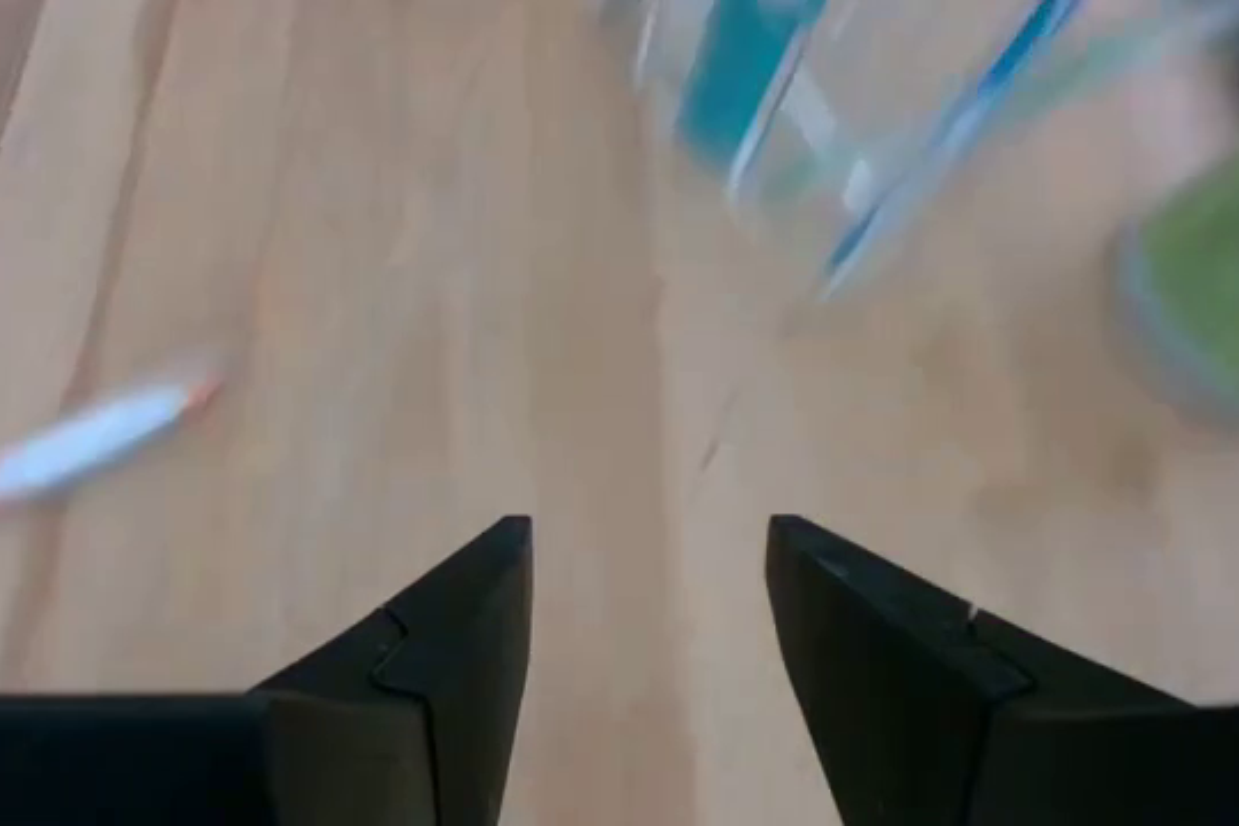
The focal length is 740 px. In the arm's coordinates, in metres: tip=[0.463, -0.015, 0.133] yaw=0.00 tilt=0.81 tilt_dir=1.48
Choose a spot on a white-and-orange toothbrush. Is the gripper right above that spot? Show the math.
White-and-orange toothbrush: at (72, 448)
Going straight down, the gripper lands at: (569, 658)
Gap right in the picture ≈ -0.151 m
Gap up in the picture ≈ 0.054 m
Picture right, in the arm's axes = (cos(yaw), sin(yaw)) = (cos(0.00), sin(0.00)) = (1.000, 0.000)
Picture up, in the arm's axes = (-sin(yaw), cos(yaw)) = (0.000, 1.000)
Move = gap right × picture right + gap up × picture up = -0.151 × (1.000, 0.000) + 0.054 × (0.000, 1.000) = (-0.151, 0.054) m
Target = tip + move = (0.463, -0.015) + (-0.151, 0.054) = (0.312, 0.039) m
Length of the move = √((-0.151)² + 0.054²) = 0.160 m
Lined up (within 0.02 m)? 0.160 ≥ 0.02, so no
